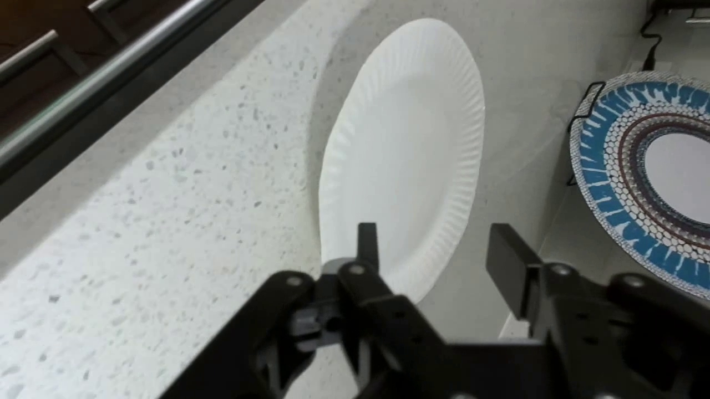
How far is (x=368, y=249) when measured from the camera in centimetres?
14.0

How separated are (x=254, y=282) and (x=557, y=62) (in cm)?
50.9

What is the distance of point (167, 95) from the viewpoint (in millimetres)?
157

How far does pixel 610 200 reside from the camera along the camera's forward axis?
0.633 metres

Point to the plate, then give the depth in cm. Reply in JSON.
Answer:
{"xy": [402, 155], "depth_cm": 29.6}

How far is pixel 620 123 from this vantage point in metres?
0.703

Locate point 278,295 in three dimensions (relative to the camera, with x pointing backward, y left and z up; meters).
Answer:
(-0.110, 0.022, -0.026)

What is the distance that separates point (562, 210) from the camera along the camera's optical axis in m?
0.767

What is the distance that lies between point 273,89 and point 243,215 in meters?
0.061

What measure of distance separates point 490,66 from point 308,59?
23.4 cm

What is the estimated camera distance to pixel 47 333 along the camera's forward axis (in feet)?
0.460

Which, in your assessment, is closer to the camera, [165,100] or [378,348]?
[378,348]

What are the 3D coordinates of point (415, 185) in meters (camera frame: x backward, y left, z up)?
(-0.324, -0.046, 0.012)

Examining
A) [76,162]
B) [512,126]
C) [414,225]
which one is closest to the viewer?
[76,162]

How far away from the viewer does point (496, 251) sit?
6.26 inches

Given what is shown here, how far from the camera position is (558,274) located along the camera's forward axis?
12.1 cm

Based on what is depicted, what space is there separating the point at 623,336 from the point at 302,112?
162 millimetres

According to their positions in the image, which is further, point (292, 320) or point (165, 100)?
point (165, 100)

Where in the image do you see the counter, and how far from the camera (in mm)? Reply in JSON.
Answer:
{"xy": [183, 222], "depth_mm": 170}
